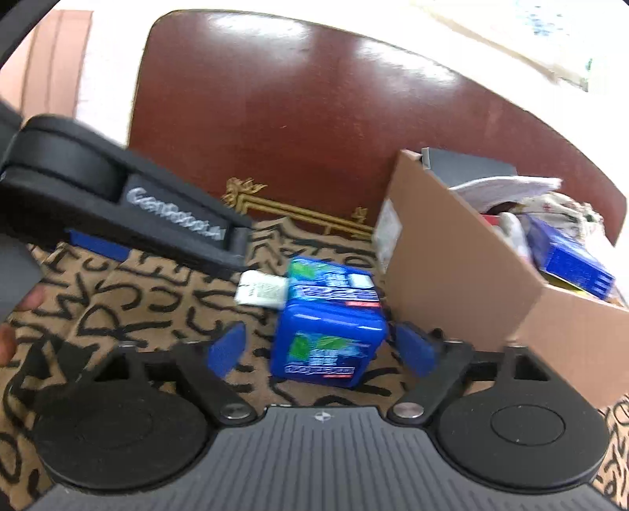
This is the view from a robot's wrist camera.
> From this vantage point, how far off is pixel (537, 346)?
97 mm
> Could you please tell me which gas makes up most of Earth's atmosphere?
Nitrogen makes up most of Earth's atmosphere.
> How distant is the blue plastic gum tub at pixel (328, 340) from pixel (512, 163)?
346 mm
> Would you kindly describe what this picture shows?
A black gripper with blue pads faces a blue plastic container with a white lid on a brown and black patterned cloth, beside an open cardboard box of assorted items and in front of a dark reddish-brown panel with gold decoration.
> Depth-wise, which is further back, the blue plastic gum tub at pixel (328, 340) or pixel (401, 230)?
pixel (401, 230)
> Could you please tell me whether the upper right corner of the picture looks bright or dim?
The upper right corner looks very bright and washed out.
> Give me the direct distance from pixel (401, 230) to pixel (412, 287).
69 mm
